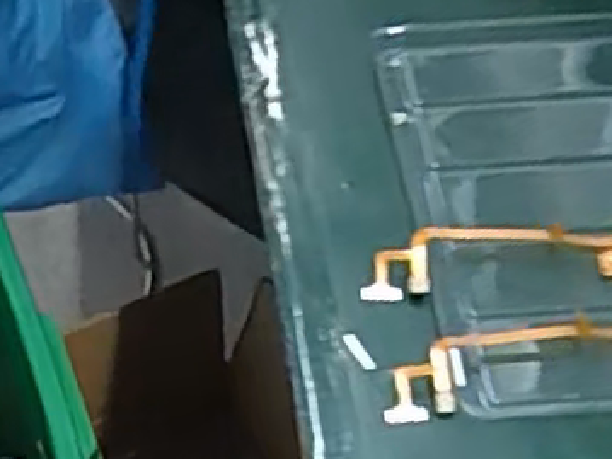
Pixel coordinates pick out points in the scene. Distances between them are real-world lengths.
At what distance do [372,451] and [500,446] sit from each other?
49 mm

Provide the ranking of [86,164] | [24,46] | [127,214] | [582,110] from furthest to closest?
[127,214] > [86,164] > [24,46] > [582,110]

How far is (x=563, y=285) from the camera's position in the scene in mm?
474

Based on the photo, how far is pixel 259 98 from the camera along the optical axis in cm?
54.1

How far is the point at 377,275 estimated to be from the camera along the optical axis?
46.8 cm

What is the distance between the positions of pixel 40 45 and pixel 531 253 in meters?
0.515

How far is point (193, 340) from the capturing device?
1.018 m

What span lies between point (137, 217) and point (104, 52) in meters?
0.510

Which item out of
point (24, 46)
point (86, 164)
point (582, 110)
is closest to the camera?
point (582, 110)

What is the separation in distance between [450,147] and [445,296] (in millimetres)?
94

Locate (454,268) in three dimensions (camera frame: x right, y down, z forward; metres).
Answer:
(0.061, 0.017, 0.474)

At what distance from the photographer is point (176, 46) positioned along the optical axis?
3.023 ft

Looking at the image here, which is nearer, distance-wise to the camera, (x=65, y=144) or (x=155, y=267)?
(x=65, y=144)

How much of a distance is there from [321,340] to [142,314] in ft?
1.903

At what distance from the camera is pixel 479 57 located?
22.55 inches

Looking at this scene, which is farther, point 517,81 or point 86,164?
point 86,164

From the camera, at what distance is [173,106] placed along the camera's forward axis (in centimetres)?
95.5

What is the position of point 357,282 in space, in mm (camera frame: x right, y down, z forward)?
(21, 22, 467)

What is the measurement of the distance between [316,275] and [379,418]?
72mm

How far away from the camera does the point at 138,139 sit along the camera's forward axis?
937 millimetres

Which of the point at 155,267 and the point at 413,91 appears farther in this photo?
the point at 155,267

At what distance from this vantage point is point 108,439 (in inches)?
41.16

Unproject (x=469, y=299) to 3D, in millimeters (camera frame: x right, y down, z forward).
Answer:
(67, 29, 466)
